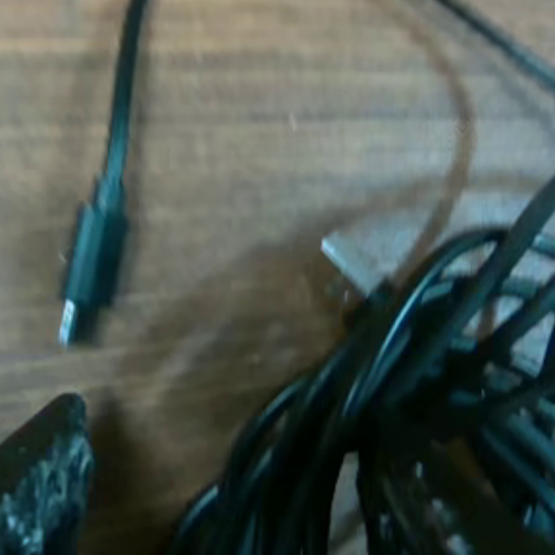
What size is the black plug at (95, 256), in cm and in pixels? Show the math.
Real span: about 2.8 cm
Edges: (76, 342), (112, 182)
Apparent span = sqrt((112 - 76)^2 + (342 - 182)^2) = 164 px
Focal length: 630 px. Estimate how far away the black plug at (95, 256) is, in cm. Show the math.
Depth = focal length * real span / apparent span = 630 * 2.8 / 164 = 10.8 cm
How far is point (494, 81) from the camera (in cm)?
14.9
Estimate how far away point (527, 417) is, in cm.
11.7
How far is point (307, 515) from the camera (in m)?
0.099
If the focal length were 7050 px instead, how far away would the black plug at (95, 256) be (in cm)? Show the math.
Depth = focal length * real span / apparent span = 7050 * 2.8 / 164 = 120.4 cm
